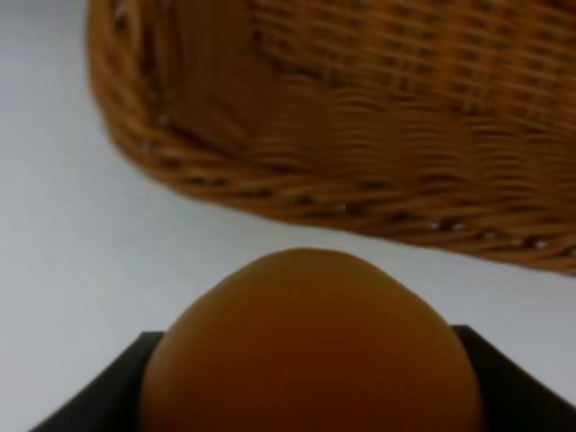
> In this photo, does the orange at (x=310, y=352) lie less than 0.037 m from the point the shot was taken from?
No.
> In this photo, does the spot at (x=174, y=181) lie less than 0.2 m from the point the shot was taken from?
Yes.
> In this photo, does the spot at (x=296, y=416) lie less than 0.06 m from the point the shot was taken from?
No.
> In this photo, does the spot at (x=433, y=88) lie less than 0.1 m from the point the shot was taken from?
No.
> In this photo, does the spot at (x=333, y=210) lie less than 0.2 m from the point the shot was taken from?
Yes.
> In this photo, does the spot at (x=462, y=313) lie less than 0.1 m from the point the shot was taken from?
No.
